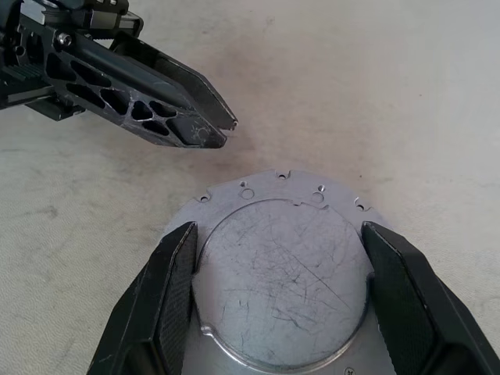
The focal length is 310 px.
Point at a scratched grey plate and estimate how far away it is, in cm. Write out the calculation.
Pixel: (285, 267)
Edge pixels: (194, 279), (370, 270)
Apparent span = sqrt((370 - 194)^2 + (279 - 270)^2) = 176 px
Actual span: about 5.4 cm
Distance from the camera = focal length * actual span / apparent span = 310 * 5.4 / 176 = 9.5 cm
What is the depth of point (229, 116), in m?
0.15
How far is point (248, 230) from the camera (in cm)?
10.3
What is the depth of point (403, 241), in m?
0.09
